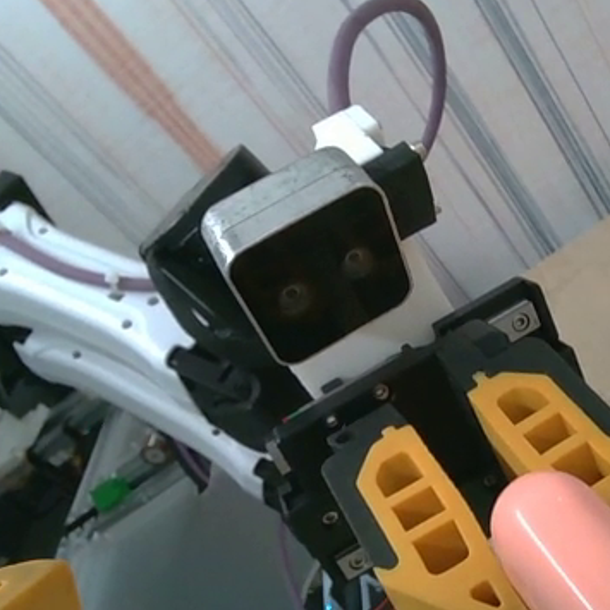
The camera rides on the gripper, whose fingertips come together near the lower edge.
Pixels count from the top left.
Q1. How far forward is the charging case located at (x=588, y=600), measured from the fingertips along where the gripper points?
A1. Approx. 0.5 inches.

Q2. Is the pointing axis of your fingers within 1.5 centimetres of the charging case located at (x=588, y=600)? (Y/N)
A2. N.

